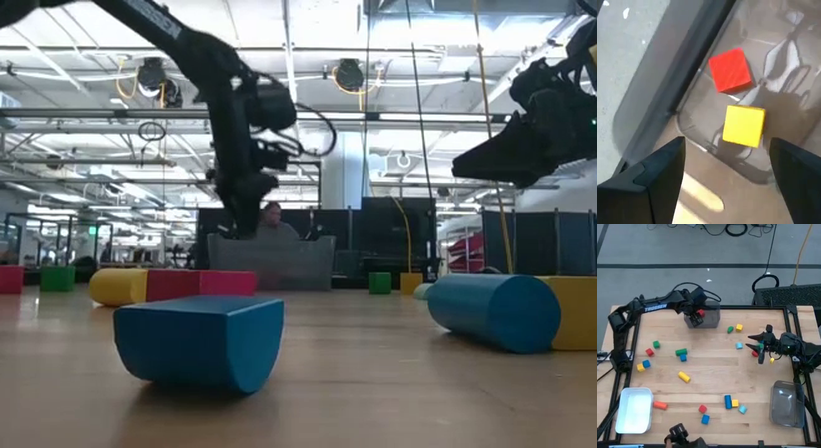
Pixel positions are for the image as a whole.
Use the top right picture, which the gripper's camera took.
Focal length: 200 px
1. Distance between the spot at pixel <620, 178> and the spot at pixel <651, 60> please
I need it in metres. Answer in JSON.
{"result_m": 0.155}
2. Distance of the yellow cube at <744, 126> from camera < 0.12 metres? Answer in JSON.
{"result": false}
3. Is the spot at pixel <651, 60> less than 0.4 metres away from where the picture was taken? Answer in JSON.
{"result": true}
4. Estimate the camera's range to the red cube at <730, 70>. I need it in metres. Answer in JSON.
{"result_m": 0.162}
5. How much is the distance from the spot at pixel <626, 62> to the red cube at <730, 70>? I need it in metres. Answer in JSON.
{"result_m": 1.214}
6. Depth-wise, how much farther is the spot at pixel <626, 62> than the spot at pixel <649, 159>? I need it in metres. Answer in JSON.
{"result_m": 1.150}
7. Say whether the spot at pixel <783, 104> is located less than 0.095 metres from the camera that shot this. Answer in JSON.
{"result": false}
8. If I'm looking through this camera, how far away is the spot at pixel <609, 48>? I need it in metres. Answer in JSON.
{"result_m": 1.266}
